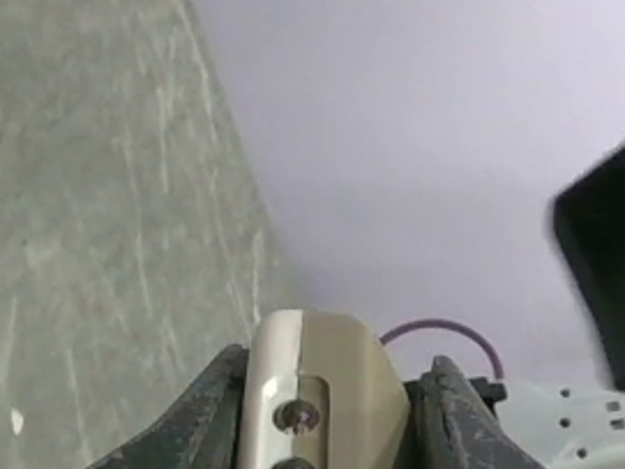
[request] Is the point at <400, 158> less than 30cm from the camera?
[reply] Nope
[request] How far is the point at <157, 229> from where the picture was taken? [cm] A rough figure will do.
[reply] 59
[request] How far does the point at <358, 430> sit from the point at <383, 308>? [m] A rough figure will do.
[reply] 0.72
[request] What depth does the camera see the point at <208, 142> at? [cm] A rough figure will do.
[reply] 73
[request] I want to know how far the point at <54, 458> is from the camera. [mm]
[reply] 417
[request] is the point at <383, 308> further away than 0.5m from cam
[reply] Yep
